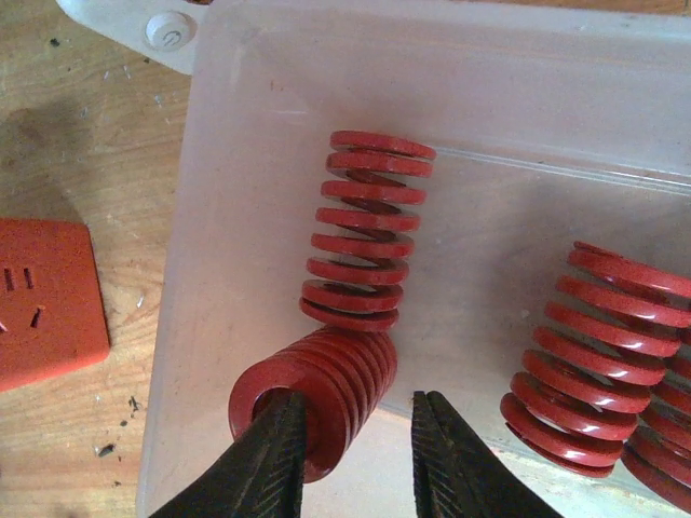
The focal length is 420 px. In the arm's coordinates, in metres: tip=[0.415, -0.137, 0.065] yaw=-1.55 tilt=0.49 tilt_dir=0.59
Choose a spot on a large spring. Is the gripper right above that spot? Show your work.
Large spring: at (577, 401)
Going straight down, the gripper lands at: (356, 412)
Error right in the picture ≈ 0.049 m
Error up in the picture ≈ 0.000 m
Picture right, in the arm's axes = (cos(yaw), sin(yaw)) = (cos(-1.55), sin(-1.55)) = (0.021, -1.000)
Picture up, in the arm's axes = (-sin(yaw), cos(yaw)) = (1.000, 0.021)
Move = error right × picture right + error up × picture up = 0.049 × (0.021, -1.000) + 0.000 × (1.000, 0.021) = (0.001, -0.049) m
Goal = tip + move = (0.415, -0.137) + (0.001, -0.049) = (0.416, -0.186) m
Distance to move = √(0.001² + (-0.049)²) = 0.049 m
Lined up (within 0.02 m)? 0.049 ≥ 0.02, so no
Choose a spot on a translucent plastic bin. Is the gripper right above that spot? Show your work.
Translucent plastic bin: at (553, 112)
Going straight down, the gripper lands at: (356, 412)
Error right in the picture ≈ 0.042 m
Error up in the picture ≈ 0.066 m
Picture right, in the arm's axes = (cos(yaw), sin(yaw)) = (cos(-1.55), sin(-1.55)) = (0.021, -1.000)
Picture up, in the arm's axes = (-sin(yaw), cos(yaw)) = (1.000, 0.021)
Move = error right × picture right + error up × picture up = 0.042 × (0.021, -1.000) + 0.066 × (1.000, 0.021) = (0.067, -0.041) m
Goal = tip + move = (0.415, -0.137) + (0.067, -0.041) = (0.482, -0.178) m
Distance to move = √(0.067² + (-0.041)²) = 0.079 m
Lined up (within 0.02 m)? 0.079 ≥ 0.02, so no
